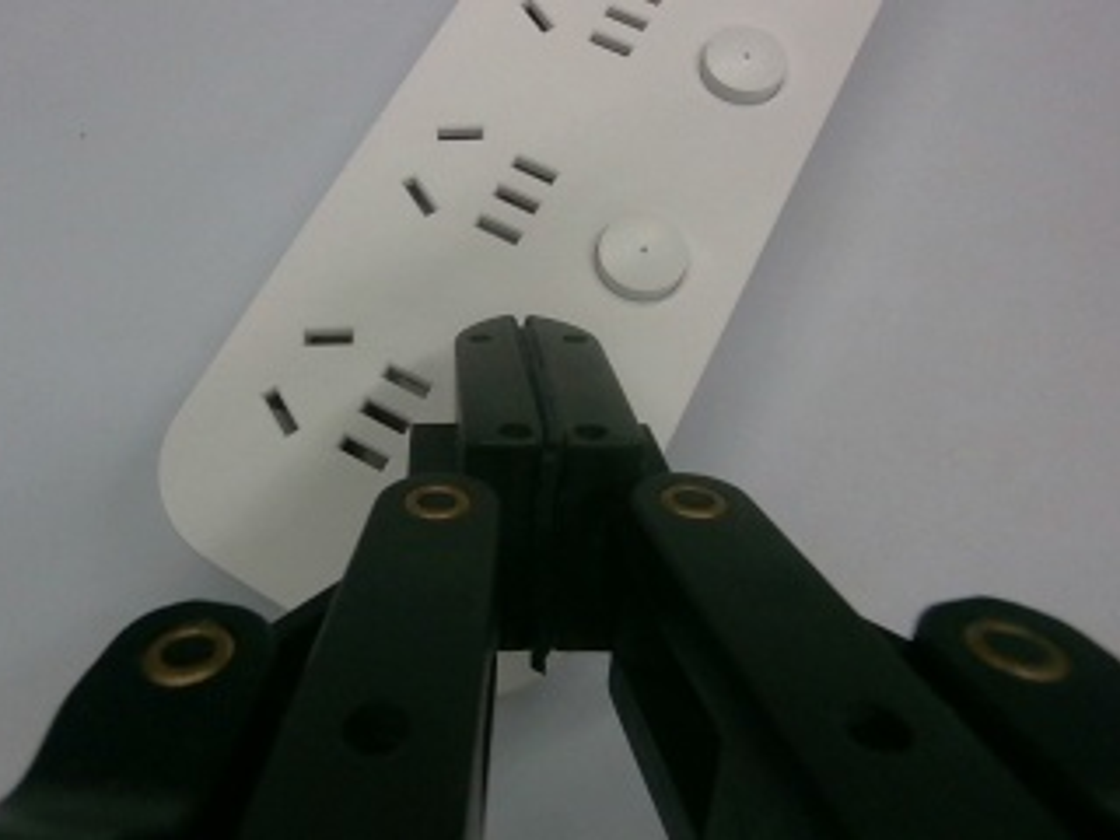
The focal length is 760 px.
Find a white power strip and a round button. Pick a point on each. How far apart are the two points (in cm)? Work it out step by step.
White power strip: pixel (568, 176), depth ~ 12.5 cm
Round button: pixel (743, 61), depth ~ 12.9 cm
Gap in the image plane ~ 3.7 cm
Depth gap = 12.9 - 12.5 = 0.4 cm
Distance = sqrt(gap in the image plane**2 + depth gap**2) = sqrt(3.7**2 + 0.4**2) = 3.7 cm
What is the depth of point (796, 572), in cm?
6.7
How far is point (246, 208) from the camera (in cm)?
16.1
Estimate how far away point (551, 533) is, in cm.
8.5
